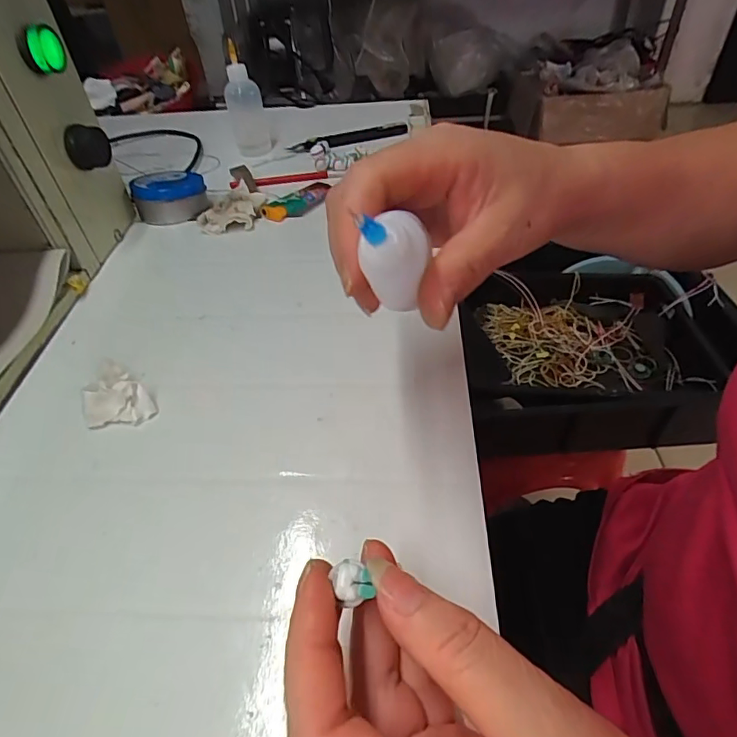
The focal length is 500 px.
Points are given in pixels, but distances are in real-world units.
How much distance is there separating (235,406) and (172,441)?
0.130ft

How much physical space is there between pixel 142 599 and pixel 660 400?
1.772ft

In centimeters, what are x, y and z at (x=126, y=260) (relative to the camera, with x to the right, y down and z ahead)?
(-19.7, -8.8, 40.6)

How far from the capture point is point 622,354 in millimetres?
687

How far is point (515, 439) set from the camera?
575mm

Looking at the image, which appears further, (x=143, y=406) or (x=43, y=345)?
(x=43, y=345)

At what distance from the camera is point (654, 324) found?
2.271ft

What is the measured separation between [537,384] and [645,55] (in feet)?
6.379

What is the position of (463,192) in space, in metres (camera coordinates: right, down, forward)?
(0.039, -0.072, 0.203)

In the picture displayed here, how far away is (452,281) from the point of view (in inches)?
7.38

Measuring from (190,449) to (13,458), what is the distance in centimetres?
9.9

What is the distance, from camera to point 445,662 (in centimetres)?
13.8

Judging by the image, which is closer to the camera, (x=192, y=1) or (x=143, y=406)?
(x=143, y=406)

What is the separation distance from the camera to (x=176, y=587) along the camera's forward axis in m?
0.223

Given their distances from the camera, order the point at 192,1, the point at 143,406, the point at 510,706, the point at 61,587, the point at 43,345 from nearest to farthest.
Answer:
1. the point at 510,706
2. the point at 61,587
3. the point at 143,406
4. the point at 43,345
5. the point at 192,1

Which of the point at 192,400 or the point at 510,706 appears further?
the point at 192,400

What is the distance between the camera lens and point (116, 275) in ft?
1.285

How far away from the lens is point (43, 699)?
19.6cm

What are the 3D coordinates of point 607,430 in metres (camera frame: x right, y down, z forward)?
(0.277, 0.072, 0.580)

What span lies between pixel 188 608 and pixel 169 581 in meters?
0.017

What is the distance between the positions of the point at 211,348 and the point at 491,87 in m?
2.134

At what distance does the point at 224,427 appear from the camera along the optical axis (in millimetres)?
287

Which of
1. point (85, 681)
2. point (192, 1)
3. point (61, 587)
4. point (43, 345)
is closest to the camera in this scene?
point (85, 681)
